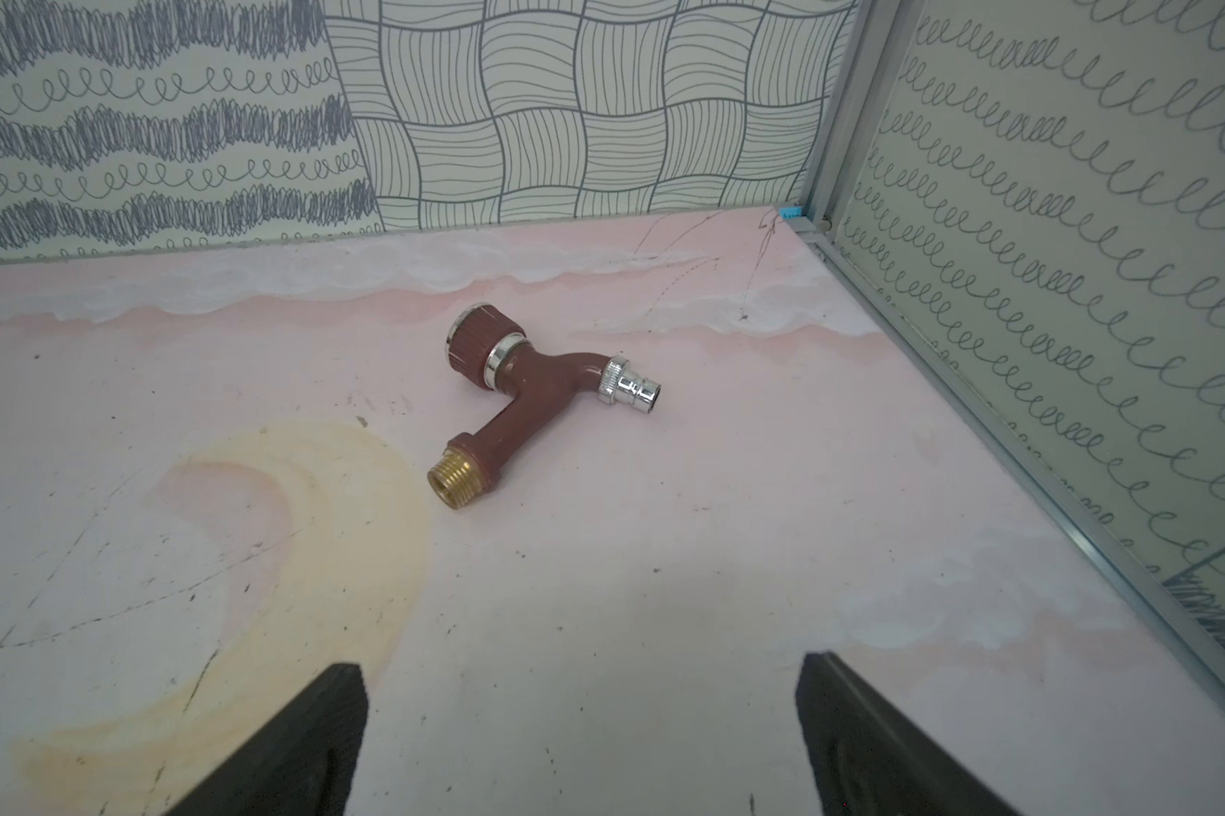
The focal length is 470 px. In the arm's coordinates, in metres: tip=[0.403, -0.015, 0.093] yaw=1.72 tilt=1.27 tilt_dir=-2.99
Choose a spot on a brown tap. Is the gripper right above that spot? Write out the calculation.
Brown tap: at (528, 396)
Where the gripper would land: (579, 776)
Error right in the picture ~ -0.025 m
Error up in the picture ~ 0.135 m
Picture right, in the arm's axes = (cos(yaw), sin(yaw)) = (cos(1.72), sin(1.72)) = (-0.149, 0.989)
Picture up, in the arm's axes = (-sin(yaw), cos(yaw)) = (-0.989, -0.149)
Move = error right * picture right + error up * picture up = -0.025 * (-0.149, 0.989) + 0.135 * (-0.989, -0.149) = (-0.130, -0.045) m
Target = tip + move = (0.403, -0.015) + (-0.130, -0.045) = (0.273, -0.060) m
Distance to move = sqrt((-0.130)**2 + (-0.045)**2) = 0.138 m
Lined up (within 0.02 m)? 0.138 >= 0.02, so no
